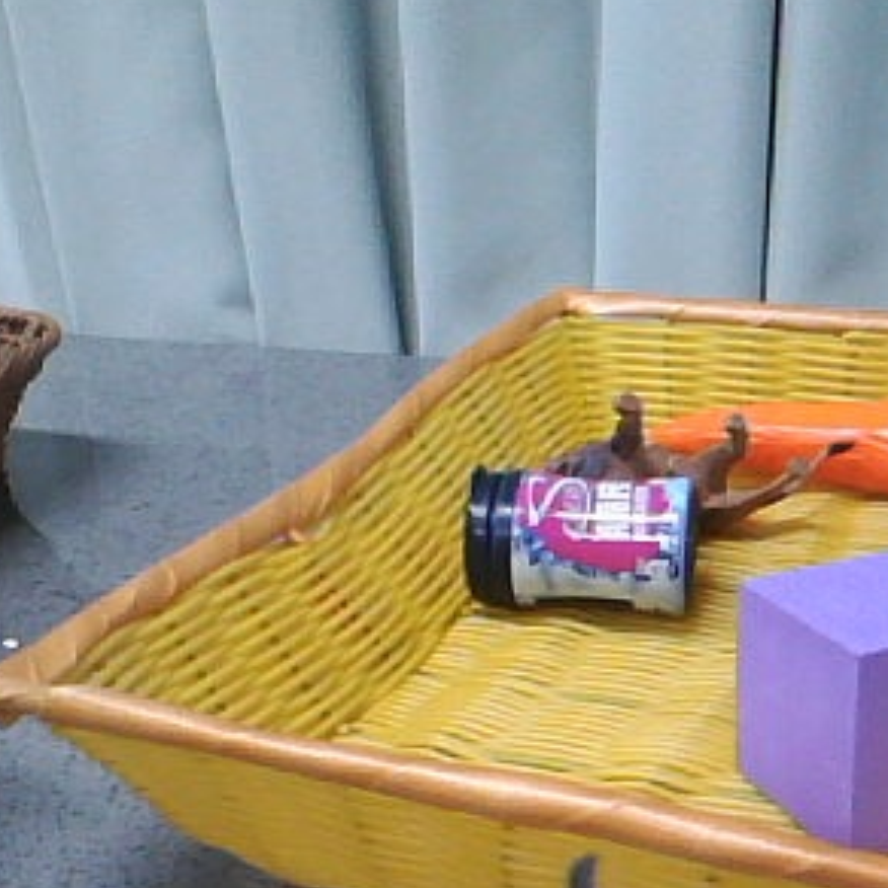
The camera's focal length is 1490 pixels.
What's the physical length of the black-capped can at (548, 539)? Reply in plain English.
Approximately 79 mm.
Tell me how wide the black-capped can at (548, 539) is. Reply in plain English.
About 42 mm across.
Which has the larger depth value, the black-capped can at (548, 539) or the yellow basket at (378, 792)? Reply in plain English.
It would be the black-capped can.
